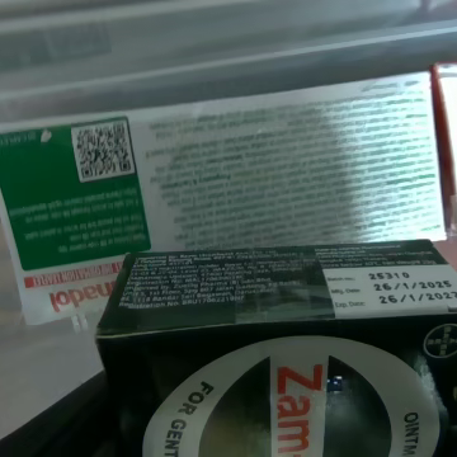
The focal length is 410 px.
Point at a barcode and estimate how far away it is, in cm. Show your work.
Pixel: (103, 154)
Opposite edges: (98, 123), (107, 177)
Apparent size = √((107 − 98)² + (177 − 123)²) = 55 px
Actual size ≈ 1.3 cm
Depth = focal length × actual size ÷ apparent size = 410 × 1.3 ÷ 55 = 9.7 cm
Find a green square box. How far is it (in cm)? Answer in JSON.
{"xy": [64, 165], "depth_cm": 10.1}
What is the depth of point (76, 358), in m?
0.165
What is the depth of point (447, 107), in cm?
11.5
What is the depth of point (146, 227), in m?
0.107
